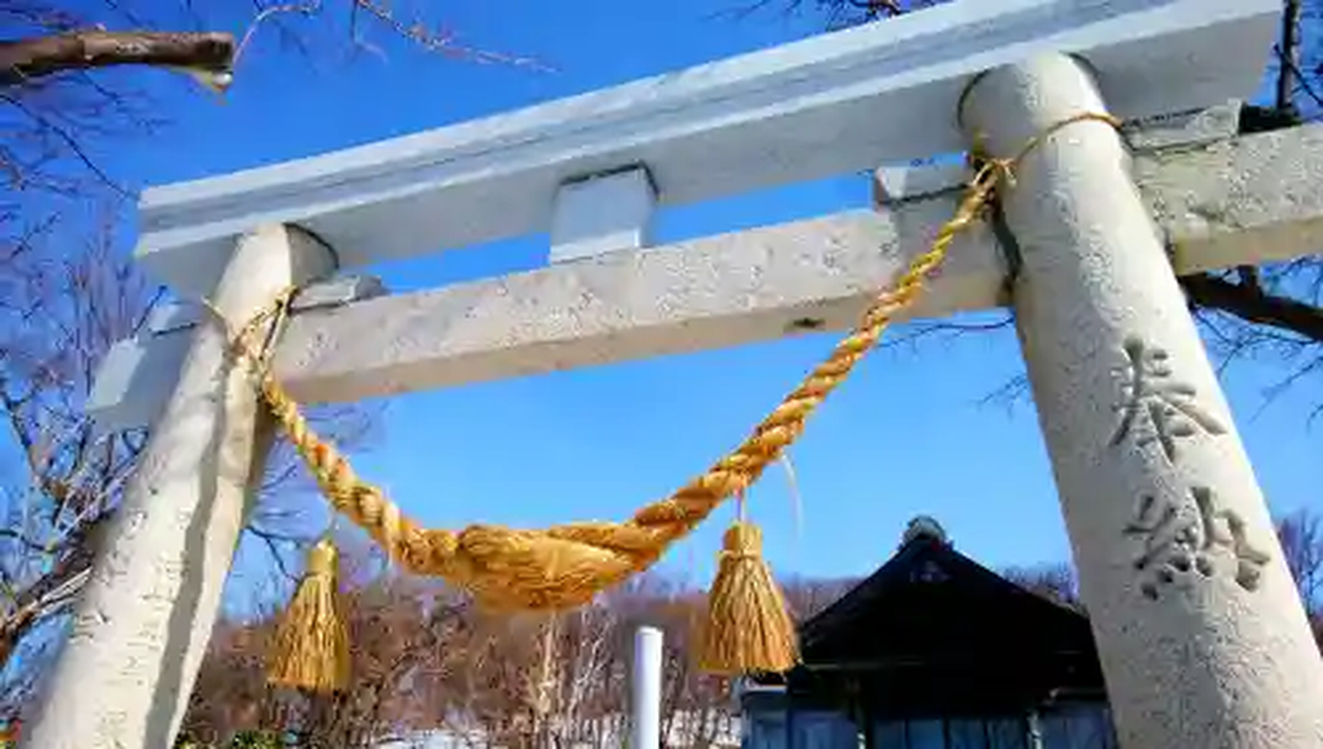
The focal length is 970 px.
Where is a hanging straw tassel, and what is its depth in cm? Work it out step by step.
Position in the image: (747, 612)
Endpoints: (742, 504), (750, 670)
Apparent span = sqrt((750 - 742)^2 + (670 - 504)^2) = 166 px
True span: about 38.8 cm
Depth = focal length * true span / apparent span = 970 * 38.8 / 166 = 226.7 cm
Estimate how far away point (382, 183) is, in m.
3.38
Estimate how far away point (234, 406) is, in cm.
305.6
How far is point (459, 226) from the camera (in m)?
3.45
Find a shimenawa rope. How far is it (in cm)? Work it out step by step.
Position in the image: (654, 525)
Endpoints: (384, 549), (1115, 120)
Apparent span = sqrt((1115 - 384)^2 + (549 - 120)^2) = 848 px
True span: about 202.6 cm
Depth = focal length * true span / apparent span = 970 * 202.6 / 848 = 231.7 cm
